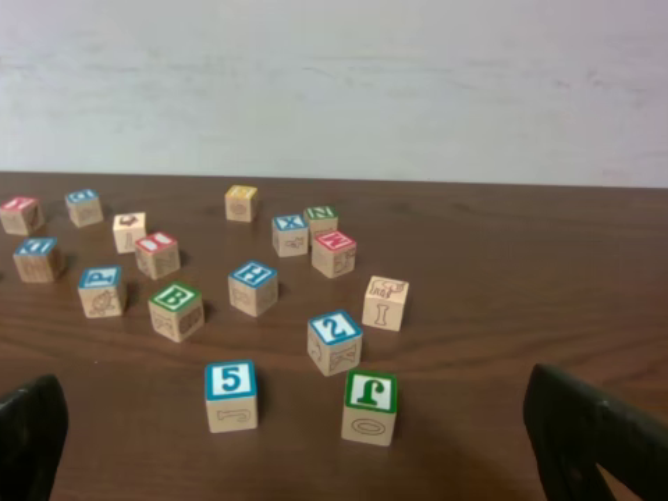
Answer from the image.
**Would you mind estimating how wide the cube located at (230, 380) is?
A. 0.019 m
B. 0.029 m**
B. 0.029 m

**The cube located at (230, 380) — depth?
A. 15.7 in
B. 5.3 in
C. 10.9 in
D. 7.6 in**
C. 10.9 in

